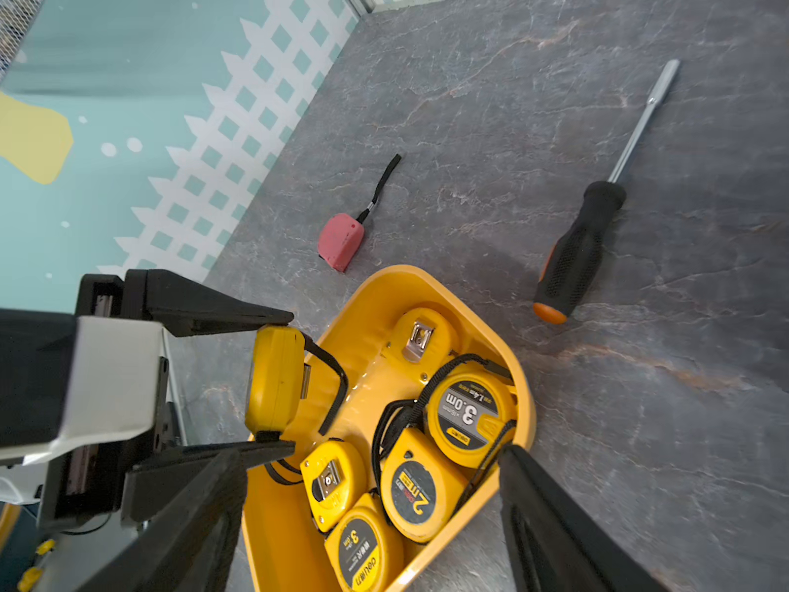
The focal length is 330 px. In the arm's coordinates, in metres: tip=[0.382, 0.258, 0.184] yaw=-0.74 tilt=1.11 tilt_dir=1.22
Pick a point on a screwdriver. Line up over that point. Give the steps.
Screwdriver: pixel (574, 260)
Going straight down, the gripper lands at: (530, 482)
Gap right in the image ≈ 0.061 m
Gap up in the image ≈ 0.119 m
Image right, in the arm's axes = (cos(yaw), sin(yaw)) = (cos(-0.74), sin(-0.74)) = (0.738, -0.674)
Image up, in the arm's axes = (-sin(yaw), cos(yaw)) = (0.674, 0.738)
Move = gap right * image right + gap up * image up = 0.061 * (0.738, -0.674) + 0.119 * (0.674, 0.738) = (0.125, 0.047) m
Goal = tip + move = (0.382, 0.258) + (0.125, 0.047) = (0.507, 0.305) m
Length of the move = sqrt(0.125^2 + 0.047^2) = 0.134 m
Lined up before moving (within 0.02 m)? 0.134 >= 0.02, so no
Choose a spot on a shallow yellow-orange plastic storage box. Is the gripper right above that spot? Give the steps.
Shallow yellow-orange plastic storage box: pixel (288, 558)
Going straight down, the gripper lands at: (530, 482)
Gap right in the image ≈ -0.188 m
Gap up in the image ≈ -0.050 m
Image right, in the arm's axes = (cos(yaw), sin(yaw)) = (cos(-0.74), sin(-0.74)) = (0.738, -0.674)
Image up, in the arm's axes = (-sin(yaw), cos(yaw)) = (0.674, 0.738)
Move = gap right * image right + gap up * image up = -0.188 * (0.738, -0.674) + (-0.050) * (0.674, 0.738) = (-0.172, 0.090) m
Goal = tip + move = (0.382, 0.258) + (-0.172, 0.090) = (0.210, 0.348) m
Length of the move = sqrt((-0.172)^2 + 0.090^2) = 0.194 m
Lined up (within 0.02 m)? 0.194 >= 0.02, so no
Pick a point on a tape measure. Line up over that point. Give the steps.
Tape measure: pixel (363, 543)
Going straight down, the gripper lands at: (530, 482)
Gap right in the image ≈ -0.116 m
Gap up in the image ≈ -0.037 m
Image right, in the arm's axes = (cos(yaw), sin(yaw)) = (cos(-0.74), sin(-0.74)) = (0.738, -0.674)
Image up, in the arm's axes = (-sin(yaw), cos(yaw)) = (0.674, 0.738)
Move = gap right * image right + gap up * image up = -0.116 * (0.738, -0.674) + (-0.037) * (0.674, 0.738) = (-0.111, 0.051) m
Goal = tip + move = (0.382, 0.258) + (-0.111, 0.051) = (0.271, 0.309) m
Length of the move = sqrt((-0.111)^2 + 0.051^2) = 0.122 m
Lined up before moving (within 0.02 m)? 0.122 >= 0.02, so no
